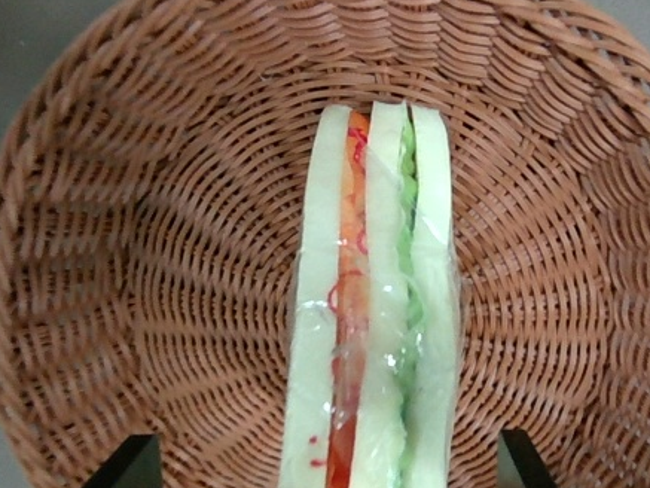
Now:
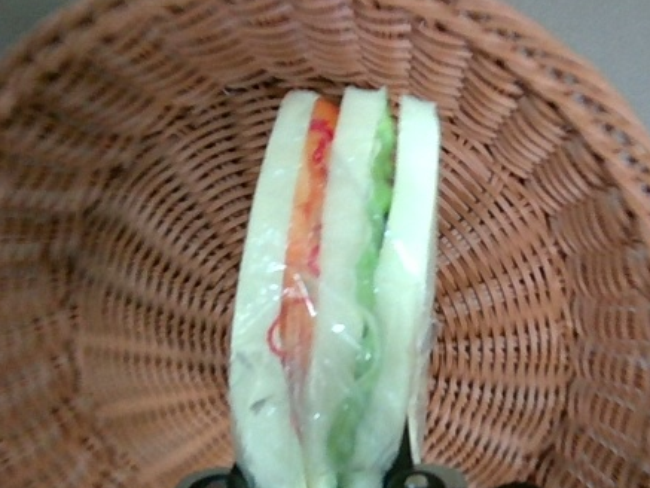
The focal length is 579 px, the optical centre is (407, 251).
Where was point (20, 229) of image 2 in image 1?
[79, 223]
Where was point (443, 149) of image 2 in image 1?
[474, 118]
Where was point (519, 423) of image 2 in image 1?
[564, 378]
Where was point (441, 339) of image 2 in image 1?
[483, 301]
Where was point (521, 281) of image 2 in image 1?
[557, 240]
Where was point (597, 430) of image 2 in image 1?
[640, 379]
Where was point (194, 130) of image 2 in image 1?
[234, 117]
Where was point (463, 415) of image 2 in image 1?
[507, 373]
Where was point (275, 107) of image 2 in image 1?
[311, 92]
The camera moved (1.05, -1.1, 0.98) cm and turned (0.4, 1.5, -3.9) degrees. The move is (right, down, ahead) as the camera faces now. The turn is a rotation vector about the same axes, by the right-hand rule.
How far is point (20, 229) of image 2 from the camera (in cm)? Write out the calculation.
Match in image 1: (79, 223)
Lens distortion: small
With the camera's turn undone = (79, 223) rotated by (-0.4, -1.5, 3.9) degrees = (61, 204)
Parallax in x = 61 - 20 = 41 px
Pixels from centre = 61 - 407 = -346 px
Depth = (focal length * move right - pixels from centre * move ahead) / parallax = (579 * 1.05 - (-346) * 0.98) / 41 = (607.95 - (-339.08)) / 41 = 947.03 / 41 = 23.1 cm
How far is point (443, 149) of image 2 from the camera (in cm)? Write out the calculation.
Match in image 1: (474, 118)
Lens distortion: small
With the camera's turn undone = (474, 118) rotated by (-0.4, -1.5, 3.9) degrees = (467, 127)
Parallax in x = 467 - 443 = 24 px
Pixels from centre = 467 - 407 = 60 px
Depth = (focal length * move right - pixels from centre * move ahead) / parallax = (579 * 1.05 - 60 * 0.98) / 24 = (607.95 - 58.8) / 24 = 549.15 / 24 = 22.9 cm
